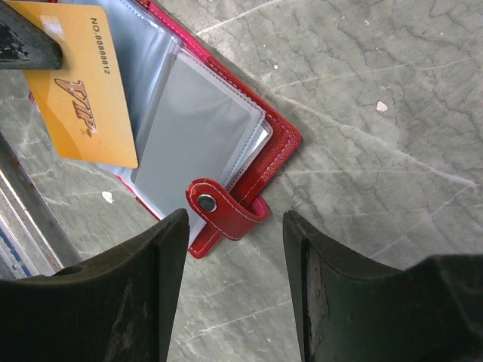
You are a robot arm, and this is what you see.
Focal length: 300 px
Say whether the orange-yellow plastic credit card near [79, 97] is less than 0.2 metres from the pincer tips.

yep

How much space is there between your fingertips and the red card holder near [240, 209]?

approx. 1.1 centimetres

